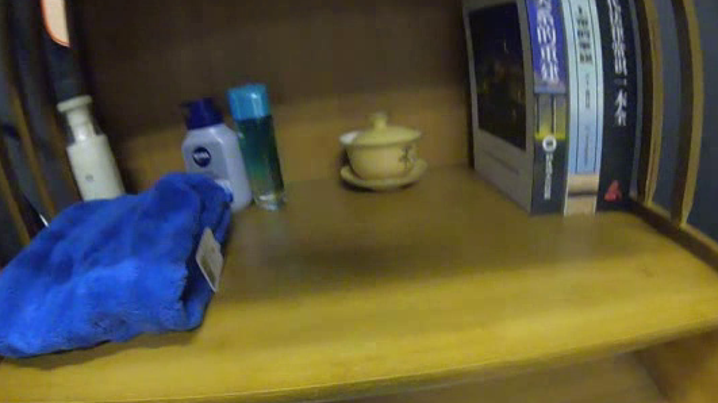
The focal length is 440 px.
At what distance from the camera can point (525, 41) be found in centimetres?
32.9

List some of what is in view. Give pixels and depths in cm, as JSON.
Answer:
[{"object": "table", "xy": [442, 314], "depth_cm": 24.4}, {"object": "white bottle", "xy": [92, 149], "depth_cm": 39.9}, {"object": "slim teal bottle", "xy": [260, 142], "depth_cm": 43.3}, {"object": "saucer", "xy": [384, 184], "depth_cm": 45.5}]

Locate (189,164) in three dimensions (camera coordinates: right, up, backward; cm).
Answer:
(-17.6, 5.3, -45.0)

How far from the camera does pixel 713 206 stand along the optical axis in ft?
0.95

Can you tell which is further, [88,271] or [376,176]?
[376,176]

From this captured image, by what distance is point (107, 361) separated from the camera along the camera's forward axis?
8.94 inches

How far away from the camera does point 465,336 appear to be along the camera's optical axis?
0.732 ft

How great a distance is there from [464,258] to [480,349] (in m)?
0.11

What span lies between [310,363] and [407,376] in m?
0.05

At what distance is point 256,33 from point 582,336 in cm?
46.8

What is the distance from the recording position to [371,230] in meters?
0.37

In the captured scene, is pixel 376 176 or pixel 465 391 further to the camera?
pixel 376 176

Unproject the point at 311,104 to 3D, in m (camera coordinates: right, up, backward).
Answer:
(-0.053, 0.133, -0.511)

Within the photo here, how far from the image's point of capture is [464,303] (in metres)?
0.25

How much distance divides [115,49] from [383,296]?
1.528 ft

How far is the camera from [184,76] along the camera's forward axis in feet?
1.58

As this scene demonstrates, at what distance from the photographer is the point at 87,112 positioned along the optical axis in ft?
1.30

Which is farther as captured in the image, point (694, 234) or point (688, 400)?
point (694, 234)
